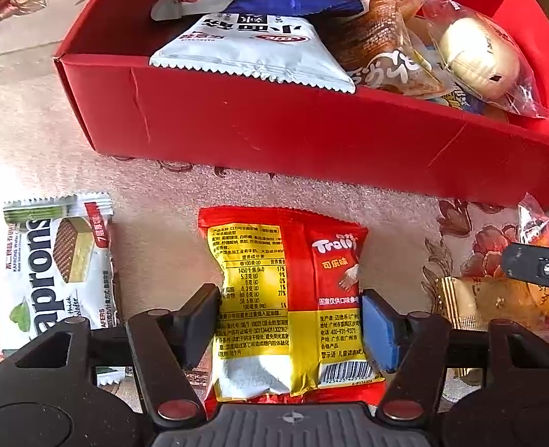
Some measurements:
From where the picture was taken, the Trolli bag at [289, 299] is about 14.3 cm away.
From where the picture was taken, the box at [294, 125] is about 15.2 cm away.
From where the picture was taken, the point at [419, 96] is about 17.7 cm away.
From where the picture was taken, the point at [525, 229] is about 18.7 cm away.
